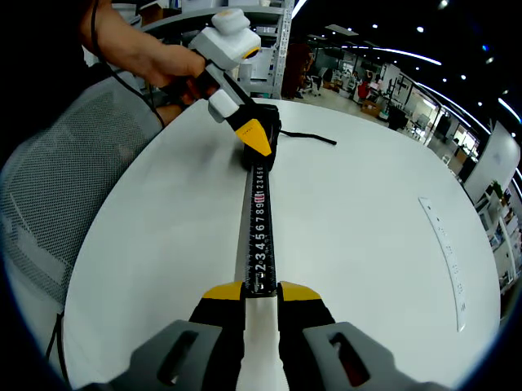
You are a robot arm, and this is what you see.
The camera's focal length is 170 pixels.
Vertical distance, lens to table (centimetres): 15.5
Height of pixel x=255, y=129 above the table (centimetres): 6.7
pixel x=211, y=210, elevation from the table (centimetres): 0.0
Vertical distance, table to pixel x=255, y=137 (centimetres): 5.8
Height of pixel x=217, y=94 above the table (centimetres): 10.8
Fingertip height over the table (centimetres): 2.1
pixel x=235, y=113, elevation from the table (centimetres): 8.5
